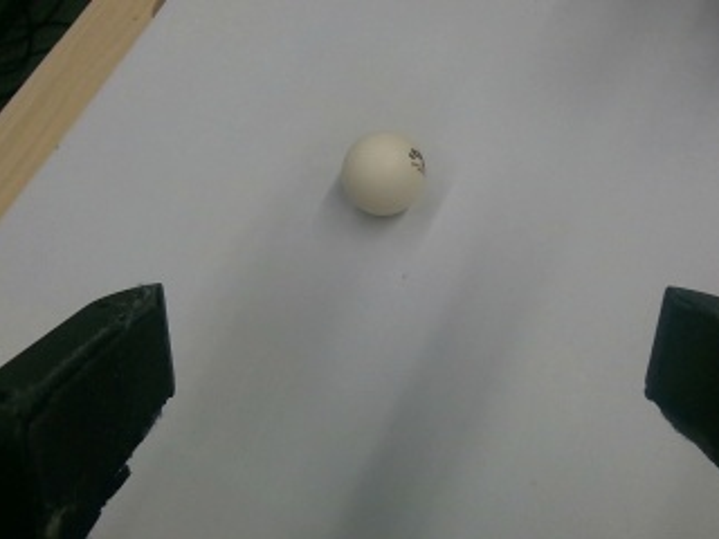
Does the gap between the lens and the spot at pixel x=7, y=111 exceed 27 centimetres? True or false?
True

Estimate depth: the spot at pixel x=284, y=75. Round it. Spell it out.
Thirty-one centimetres

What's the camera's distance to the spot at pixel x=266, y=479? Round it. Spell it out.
Twenty-two centimetres

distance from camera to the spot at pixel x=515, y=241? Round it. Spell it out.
Twenty-four centimetres

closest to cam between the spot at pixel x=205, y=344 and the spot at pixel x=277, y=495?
The spot at pixel x=277, y=495

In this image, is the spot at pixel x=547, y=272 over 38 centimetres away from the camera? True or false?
False

